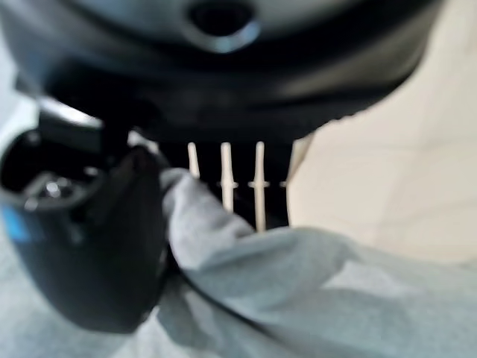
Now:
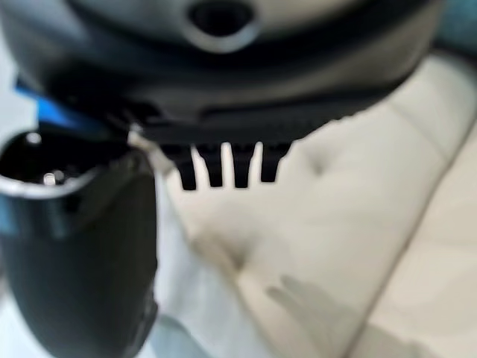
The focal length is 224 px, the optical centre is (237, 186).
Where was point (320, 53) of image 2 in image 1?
on the gripper
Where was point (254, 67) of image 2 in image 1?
on the gripper
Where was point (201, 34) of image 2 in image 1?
on the gripper
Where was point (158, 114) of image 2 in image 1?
on the gripper
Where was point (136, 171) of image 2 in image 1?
on the gripper
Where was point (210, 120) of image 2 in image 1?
on the gripper
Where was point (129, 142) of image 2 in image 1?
on the gripper
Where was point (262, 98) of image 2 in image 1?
on the gripper
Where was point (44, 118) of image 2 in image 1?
on the gripper
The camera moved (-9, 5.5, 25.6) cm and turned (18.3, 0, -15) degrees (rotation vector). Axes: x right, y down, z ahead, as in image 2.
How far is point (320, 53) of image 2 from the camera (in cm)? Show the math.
Match in image 1: it moves with the camera, so can't triangulate
Depth by eye ≈ 4.6 cm
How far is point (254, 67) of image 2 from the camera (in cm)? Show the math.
Match in image 1: it moves with the camera, so can't triangulate
Depth by eye ≈ 4.7 cm
